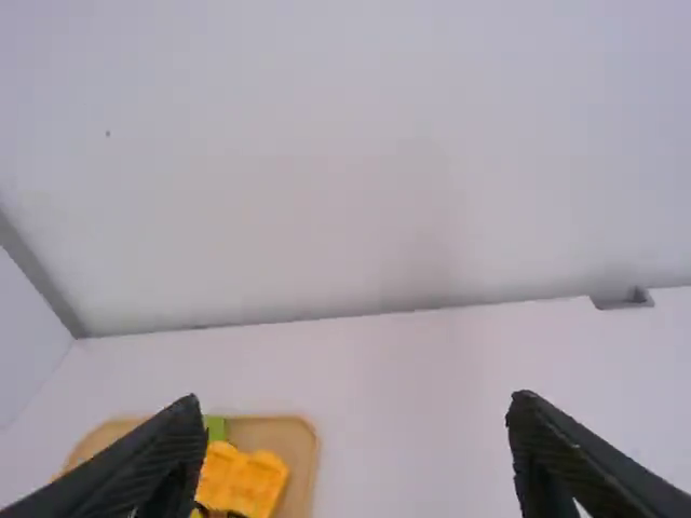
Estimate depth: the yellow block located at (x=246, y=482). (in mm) roughly 372 mm
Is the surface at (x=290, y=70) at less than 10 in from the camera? no
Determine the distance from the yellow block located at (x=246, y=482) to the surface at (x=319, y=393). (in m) roughly 0.126 m
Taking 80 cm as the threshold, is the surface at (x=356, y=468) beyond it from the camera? no
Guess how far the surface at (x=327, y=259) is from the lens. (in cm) roughly 54.9 cm
